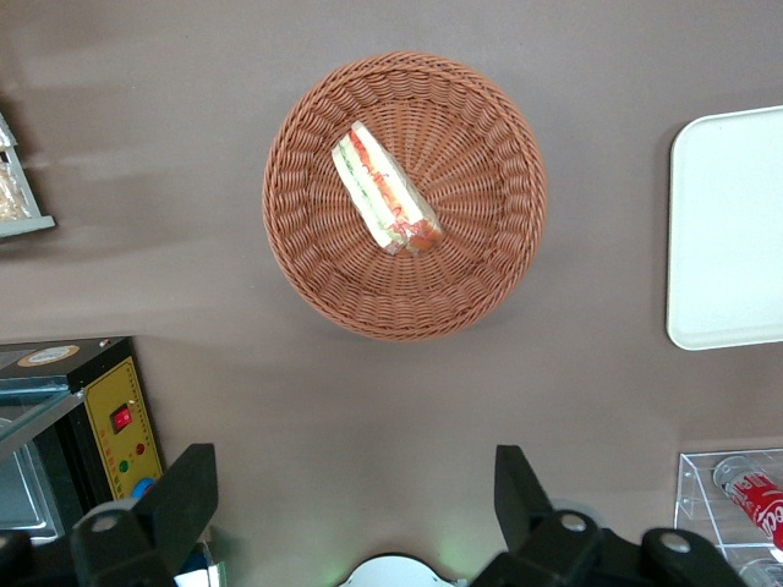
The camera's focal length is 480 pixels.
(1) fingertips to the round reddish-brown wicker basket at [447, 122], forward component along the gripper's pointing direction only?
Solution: About 37.1 cm along the axis.
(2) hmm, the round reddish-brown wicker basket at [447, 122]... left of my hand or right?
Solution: My answer: right.
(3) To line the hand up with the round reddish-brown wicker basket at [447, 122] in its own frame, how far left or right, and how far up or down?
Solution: Move the gripper 6.9 cm right and 18.1 cm up.
